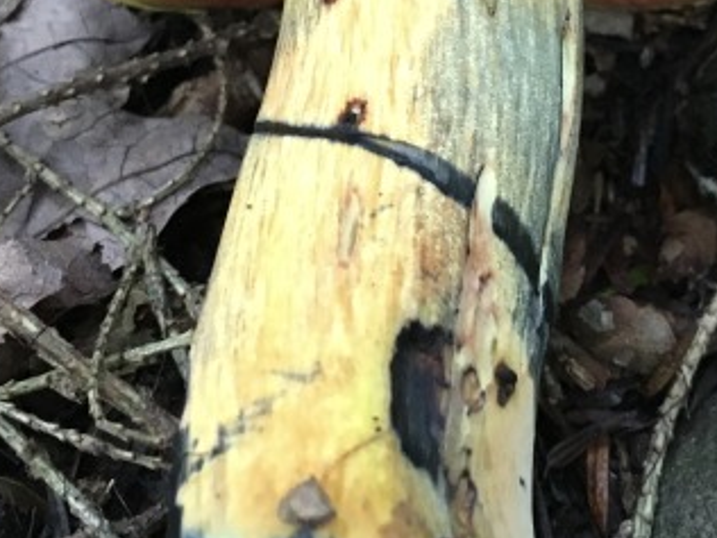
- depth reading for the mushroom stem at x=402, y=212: 21.5 centimeters.
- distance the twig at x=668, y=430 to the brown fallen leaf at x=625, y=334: 1.7 centimeters.
